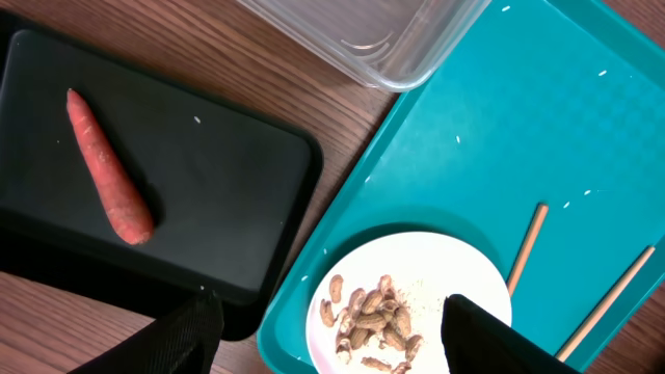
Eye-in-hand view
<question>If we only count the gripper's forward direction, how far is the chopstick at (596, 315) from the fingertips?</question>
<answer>170 millimeters along the approach axis.</answer>
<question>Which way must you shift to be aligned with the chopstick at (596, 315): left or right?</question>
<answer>Looks like right.</answer>
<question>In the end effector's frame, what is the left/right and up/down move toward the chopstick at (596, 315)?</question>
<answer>Move the gripper 260 millimeters right and 185 millimeters down.</answer>
